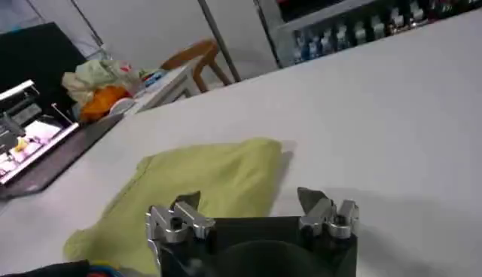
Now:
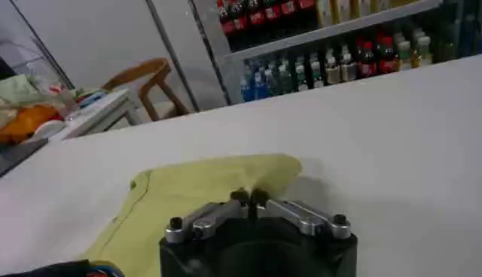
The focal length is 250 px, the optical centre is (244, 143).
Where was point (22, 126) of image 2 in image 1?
[98, 105]
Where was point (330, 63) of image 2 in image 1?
[396, 23]
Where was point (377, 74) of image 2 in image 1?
hidden
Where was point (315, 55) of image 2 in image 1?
[377, 17]
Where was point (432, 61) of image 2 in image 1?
out of view
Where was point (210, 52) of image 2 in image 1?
[265, 25]
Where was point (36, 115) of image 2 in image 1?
[109, 95]
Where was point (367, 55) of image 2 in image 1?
[444, 8]
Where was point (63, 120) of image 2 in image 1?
[132, 97]
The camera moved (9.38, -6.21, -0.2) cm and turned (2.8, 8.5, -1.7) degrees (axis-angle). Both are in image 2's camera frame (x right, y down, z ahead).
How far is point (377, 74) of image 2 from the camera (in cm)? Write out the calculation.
Same point in image 1: hidden, so can't triangulate
Depth ≈ 109.0 cm
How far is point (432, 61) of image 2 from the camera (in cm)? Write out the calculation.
Same point in image 1: out of view, so can't triangulate
Depth ≈ 103.4 cm
